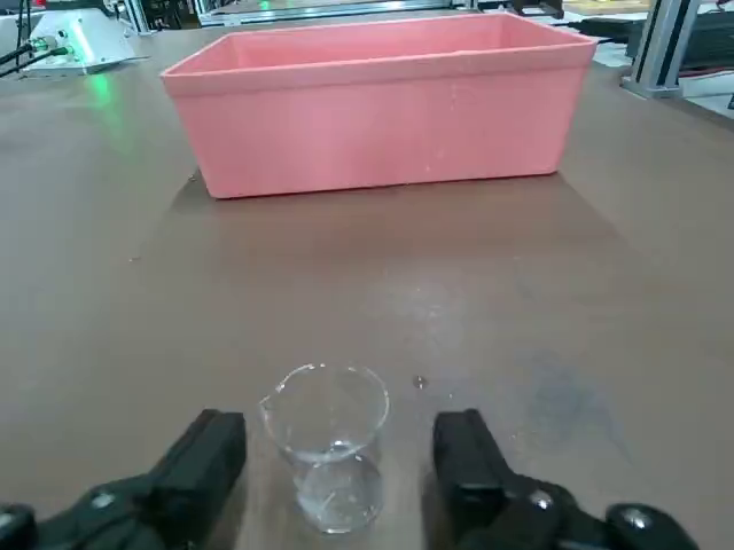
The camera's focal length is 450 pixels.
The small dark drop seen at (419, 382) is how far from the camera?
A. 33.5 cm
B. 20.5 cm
B.
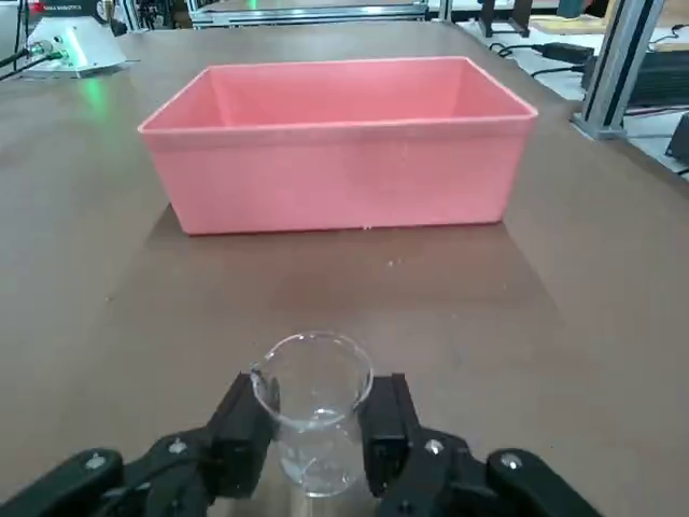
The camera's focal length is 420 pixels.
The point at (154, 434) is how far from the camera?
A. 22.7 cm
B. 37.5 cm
A.
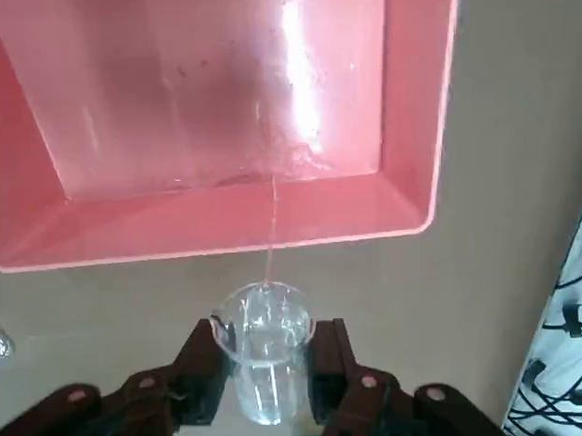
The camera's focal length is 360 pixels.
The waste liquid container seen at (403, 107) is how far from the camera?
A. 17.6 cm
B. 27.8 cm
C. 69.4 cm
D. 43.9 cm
B.
